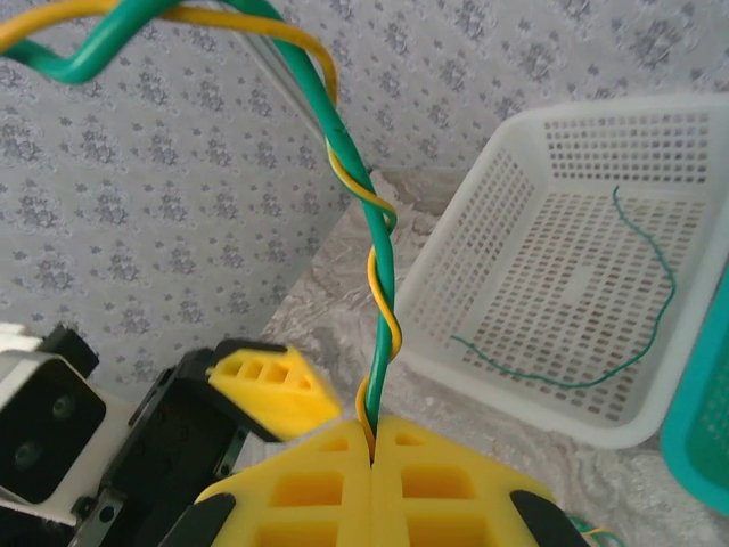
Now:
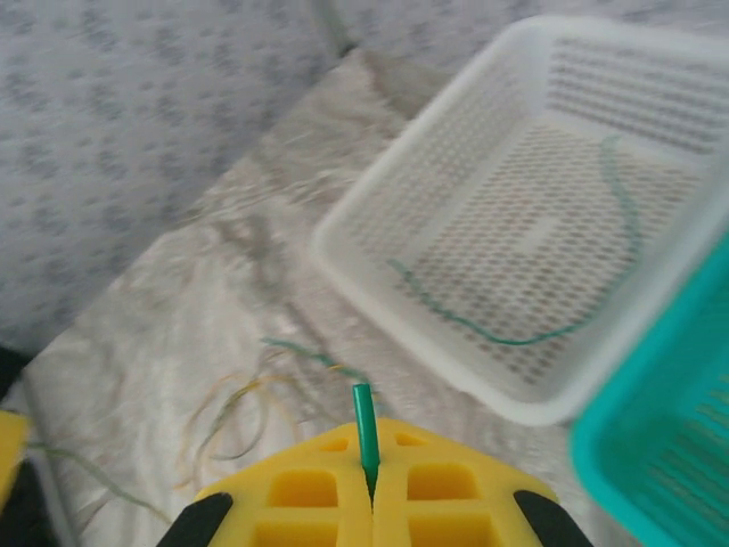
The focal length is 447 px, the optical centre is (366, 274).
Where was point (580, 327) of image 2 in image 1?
[642, 356]
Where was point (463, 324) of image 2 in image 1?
[534, 379]
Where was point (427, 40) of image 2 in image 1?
[435, 149]
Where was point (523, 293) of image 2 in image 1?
[581, 338]
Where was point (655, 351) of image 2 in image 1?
[713, 354]
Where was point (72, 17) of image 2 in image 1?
[154, 203]
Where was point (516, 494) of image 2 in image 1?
on the gripper
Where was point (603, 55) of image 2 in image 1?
[585, 127]
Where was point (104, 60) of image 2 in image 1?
[179, 228]
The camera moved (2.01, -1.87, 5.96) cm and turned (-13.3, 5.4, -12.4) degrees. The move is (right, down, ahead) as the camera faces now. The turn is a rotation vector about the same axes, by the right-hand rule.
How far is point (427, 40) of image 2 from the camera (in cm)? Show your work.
In image 1: (435, 149)
Lens distortion: small
Without the rotation = (435, 149) rotated by (13.3, -5.4, 12.4) degrees = (436, 46)
Shift in x = 436 − 427 = 9 px, too small to triangulate
Depth by eye ≈ 61.7 cm
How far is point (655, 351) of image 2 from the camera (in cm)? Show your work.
In image 1: (713, 354)
Lens distortion: small
Without the rotation = (713, 354) rotated by (13.3, -5.4, 12.4) degrees = (629, 310)
Shift in y = 310 − 351 = -41 px
Pixels from centre = 310 − 274 = 36 px
Depth = (focal length × move down − pixels from centre × move ahead) ÷ shift = (447 × (-1.87) − 36 × 5.96) ÷ (-41) = (-835.89 − 214.56) ÷ (-41) = -1050.45 ÷ (-41) = 25.6 cm
